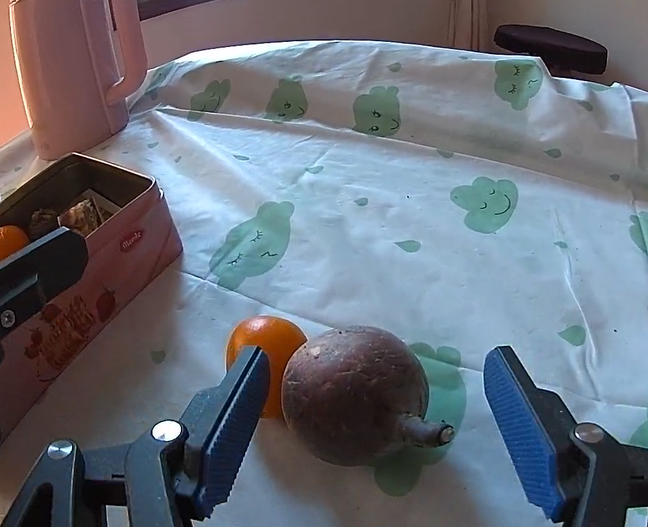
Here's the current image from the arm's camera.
- Need the closer of the spot at x=599, y=165 and the spot at x=249, y=18 to the camera.
- The spot at x=599, y=165
- Along the viewing direction, how far away is the spot at x=47, y=237?
- Approx. 100 mm
- how far away is the spot at x=148, y=243 from the spot at x=599, y=165
- Approx. 311 mm
- Find the distance between the spot at x=78, y=245 and the camera.
- Approx. 108 mm
- Does the spot at x=273, y=480 appear closer to the camera than the spot at x=569, y=53 in this picture?
- Yep
- Between the spot at x=78, y=245 and the spot at x=249, y=18, what's the distance?
- Approx. 1351 mm
- Compute the depth of the spot at x=148, y=243 in camera coordinates.
- Approx. 208 mm
